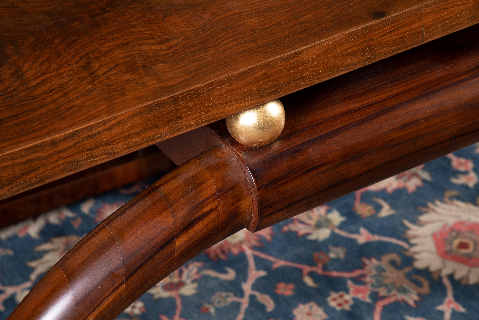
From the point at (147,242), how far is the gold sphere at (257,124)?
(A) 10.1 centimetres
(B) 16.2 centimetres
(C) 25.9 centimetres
(B) 16.2 centimetres
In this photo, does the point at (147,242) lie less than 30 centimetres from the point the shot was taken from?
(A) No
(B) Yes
(A) No
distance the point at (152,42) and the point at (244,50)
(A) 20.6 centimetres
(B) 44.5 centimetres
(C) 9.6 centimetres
(C) 9.6 centimetres
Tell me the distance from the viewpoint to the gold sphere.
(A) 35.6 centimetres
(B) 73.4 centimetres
(B) 73.4 centimetres
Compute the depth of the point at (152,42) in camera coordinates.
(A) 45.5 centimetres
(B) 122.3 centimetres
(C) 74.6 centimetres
(C) 74.6 centimetres
